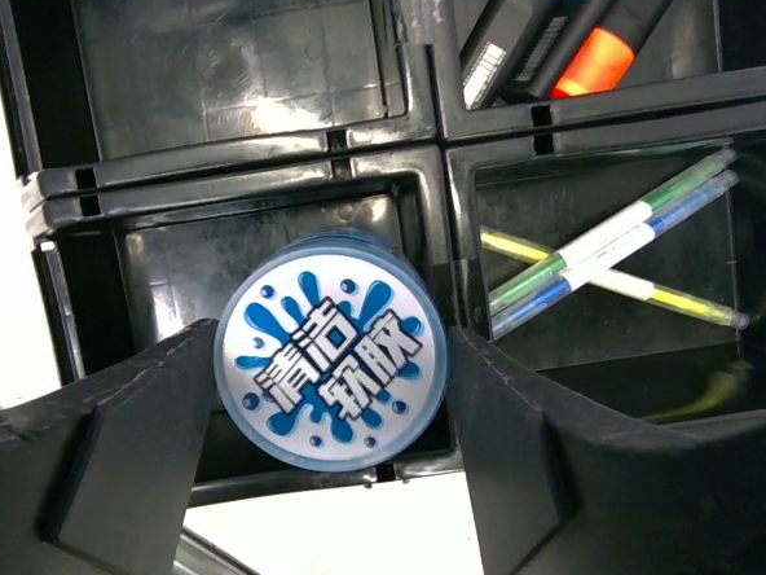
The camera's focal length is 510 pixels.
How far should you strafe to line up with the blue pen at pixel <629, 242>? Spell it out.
Right: fourteen centimetres
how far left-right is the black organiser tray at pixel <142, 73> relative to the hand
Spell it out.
Left: ten centimetres
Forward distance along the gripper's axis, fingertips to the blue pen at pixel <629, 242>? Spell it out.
Eight centimetres
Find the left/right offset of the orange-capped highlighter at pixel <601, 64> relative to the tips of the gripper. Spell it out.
Right: twelve centimetres
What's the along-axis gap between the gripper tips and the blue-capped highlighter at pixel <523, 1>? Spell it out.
Sixteen centimetres
